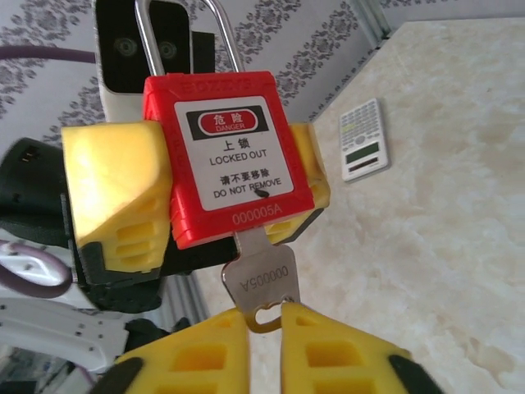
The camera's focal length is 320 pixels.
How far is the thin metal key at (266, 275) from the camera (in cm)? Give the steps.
True size ≈ 2.2 cm
Endpoints: (230, 296), (294, 260)
Size in the image = √((294 - 230)² + (296 - 260)²) = 73 px
Distance from the camera = focal length · true size / size in the image = 320 · 2.2 / 73 = 9.6 cm
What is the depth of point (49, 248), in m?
0.265
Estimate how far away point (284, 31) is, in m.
0.690
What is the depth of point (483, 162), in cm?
40.6
